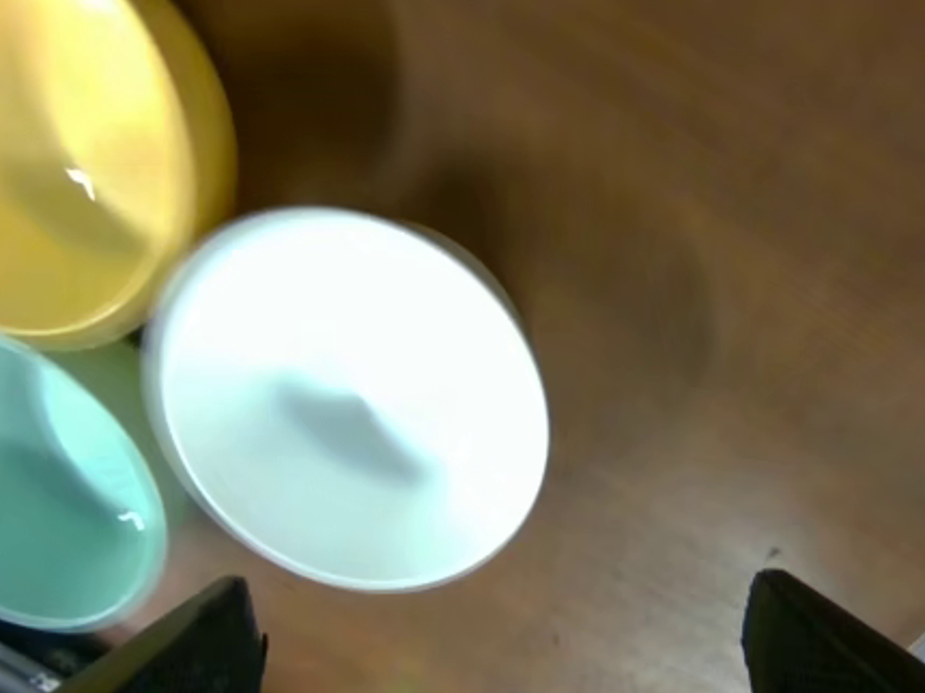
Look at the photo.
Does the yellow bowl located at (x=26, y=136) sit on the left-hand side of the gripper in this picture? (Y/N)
Y.

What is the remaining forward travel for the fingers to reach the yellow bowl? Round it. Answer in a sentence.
The yellow bowl is 7in ahead.

